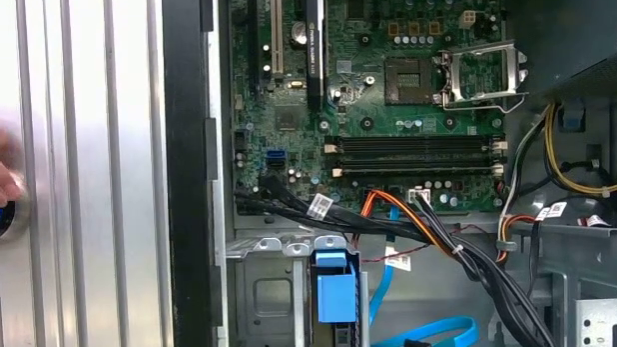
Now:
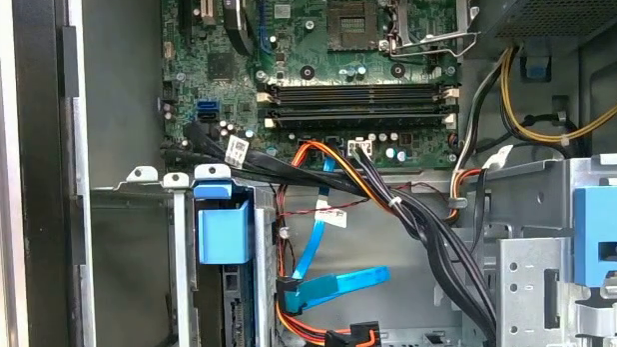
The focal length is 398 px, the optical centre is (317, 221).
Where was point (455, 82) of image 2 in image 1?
[501, 133]
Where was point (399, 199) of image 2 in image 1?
[461, 247]
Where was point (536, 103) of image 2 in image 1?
[572, 150]
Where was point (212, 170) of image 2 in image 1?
[329, 241]
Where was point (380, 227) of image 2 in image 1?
[430, 263]
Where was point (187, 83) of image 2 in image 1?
[255, 132]
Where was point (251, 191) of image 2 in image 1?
[356, 256]
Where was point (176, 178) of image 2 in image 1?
[297, 248]
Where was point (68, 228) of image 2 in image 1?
[210, 296]
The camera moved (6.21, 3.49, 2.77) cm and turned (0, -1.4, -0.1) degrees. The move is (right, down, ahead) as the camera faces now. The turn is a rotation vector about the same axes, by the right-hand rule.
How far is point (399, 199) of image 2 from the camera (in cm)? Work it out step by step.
Match in image 1: (461, 247)
Lens distortion: small
Corrected for the turn = (461, 247) rotated by (0, 1.4, 0.1) degrees = (472, 248)
Shift in x = 472 − 399 = 73 px
Pixels from centre = 472 − 317 = 155 px
Depth = (focal length × move right − pixels from centre × move ahead) / shift = (398 × 6.21 − 155 × 2.77) / 73 = (2471.58 − 429.35) / 73 = 2042.23 / 73 = 28.0 cm
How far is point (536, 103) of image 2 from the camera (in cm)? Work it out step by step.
Match in image 1: (572, 150)
Lens distortion: small
Corrected for the turn = (572, 150) rotated by (0, 1.4, 0.1) degrees = (586, 149)
Shift in x = 586 − 536 = 50 px
Pixels from centre = 586 − 317 = 269 px
Depth = (focal length × move right − pixels from centre × move ahead) / shift = (398 × 6.21 − 269 × 2.77) / 50 = (2471.58 − 745.13) / 50 = 1726.45 / 50 = 34.5 cm
